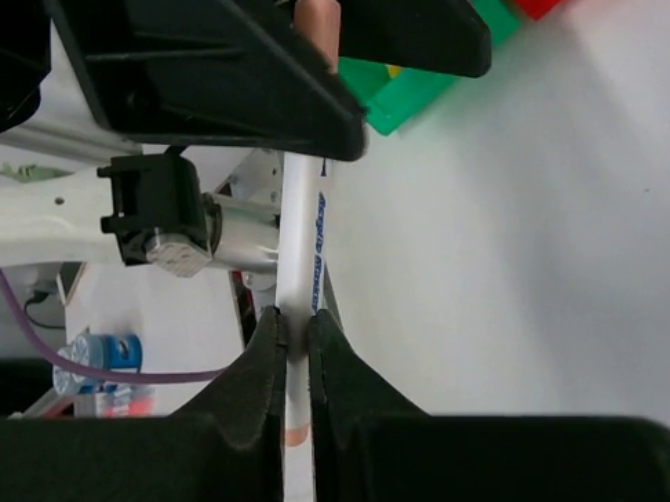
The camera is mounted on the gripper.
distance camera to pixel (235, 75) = 126 mm
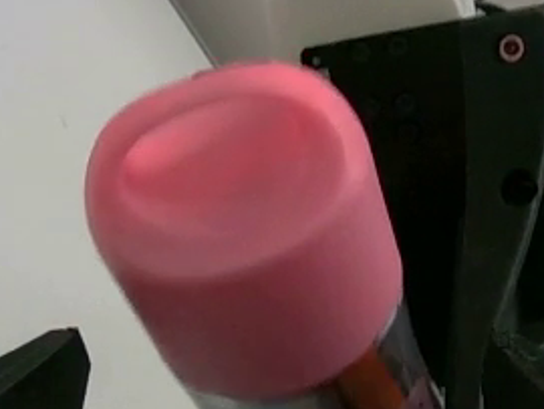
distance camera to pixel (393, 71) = 214 mm
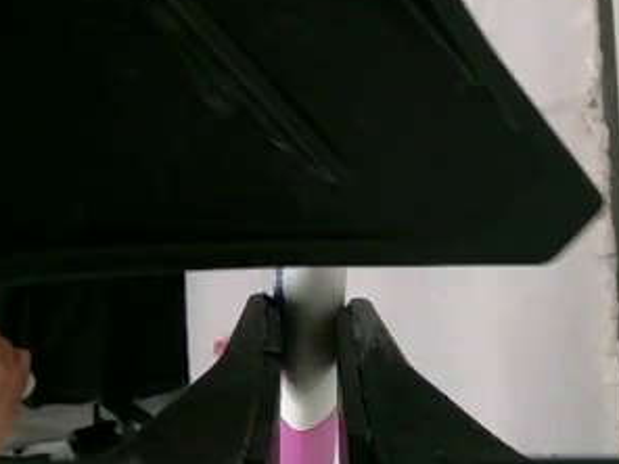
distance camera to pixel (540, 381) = 392 mm
